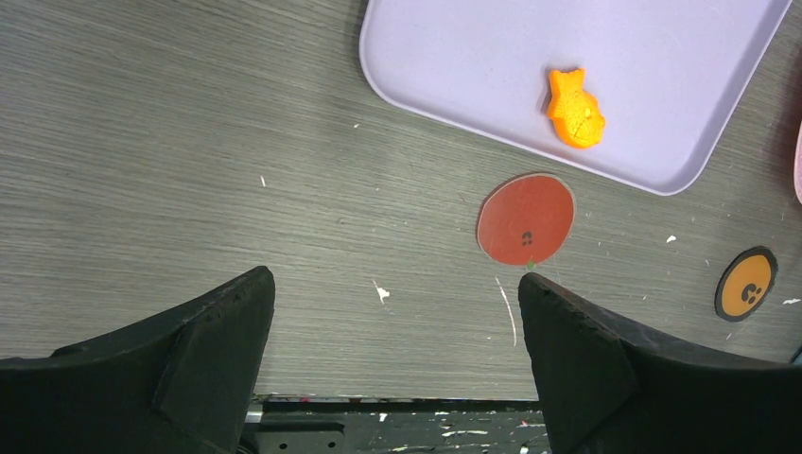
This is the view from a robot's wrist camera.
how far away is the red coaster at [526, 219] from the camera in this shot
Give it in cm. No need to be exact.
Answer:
The red coaster at [526, 219] sits about 33 centimetres away.
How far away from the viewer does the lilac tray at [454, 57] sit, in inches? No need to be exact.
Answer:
The depth is 10 inches.
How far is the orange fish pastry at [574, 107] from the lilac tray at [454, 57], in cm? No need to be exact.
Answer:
I get 9 centimetres.
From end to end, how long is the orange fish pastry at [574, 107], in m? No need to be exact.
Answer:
It comes to about 0.06 metres.
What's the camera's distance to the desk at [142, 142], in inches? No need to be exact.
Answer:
Its depth is about 9 inches.
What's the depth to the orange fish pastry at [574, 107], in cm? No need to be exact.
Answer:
Around 28 centimetres.
